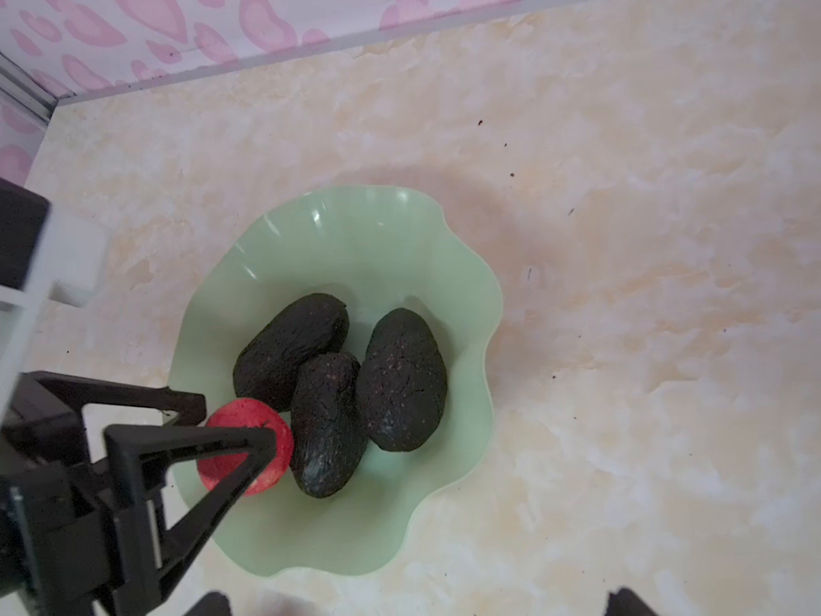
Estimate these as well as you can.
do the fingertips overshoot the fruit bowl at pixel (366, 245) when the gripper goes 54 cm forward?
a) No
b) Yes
b
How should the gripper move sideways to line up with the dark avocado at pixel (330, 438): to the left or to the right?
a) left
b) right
a
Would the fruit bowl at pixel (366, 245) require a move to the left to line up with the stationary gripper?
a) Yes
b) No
b
